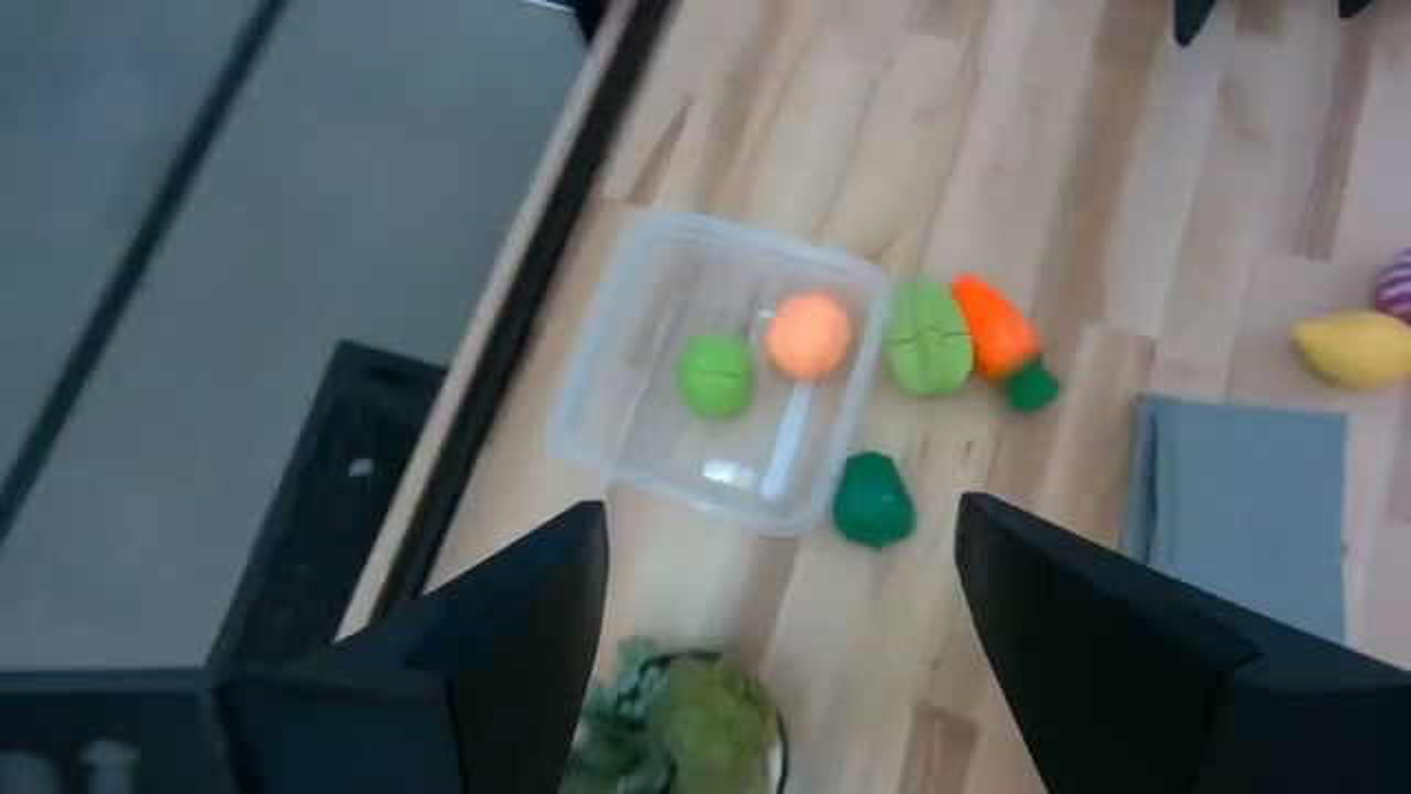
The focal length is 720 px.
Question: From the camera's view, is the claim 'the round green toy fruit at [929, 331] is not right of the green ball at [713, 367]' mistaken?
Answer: yes

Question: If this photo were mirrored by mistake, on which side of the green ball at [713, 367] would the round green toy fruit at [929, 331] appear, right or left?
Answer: left

